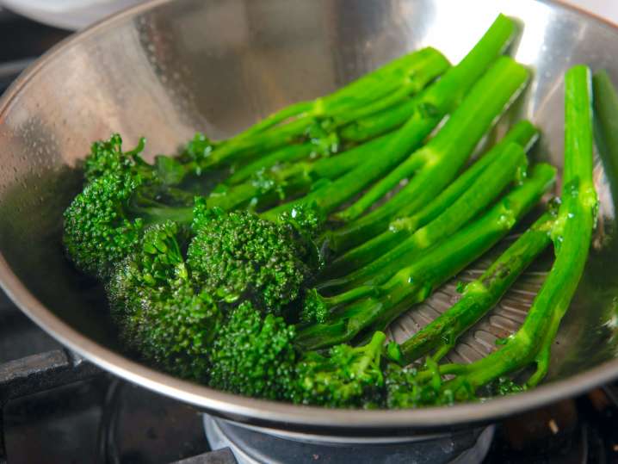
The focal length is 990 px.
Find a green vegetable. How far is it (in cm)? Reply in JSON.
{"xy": [559, 275], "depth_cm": 38.8}
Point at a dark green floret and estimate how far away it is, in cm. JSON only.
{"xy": [163, 306], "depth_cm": 34.8}
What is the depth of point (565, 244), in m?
0.40
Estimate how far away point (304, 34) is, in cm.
48.3
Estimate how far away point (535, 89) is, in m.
0.46
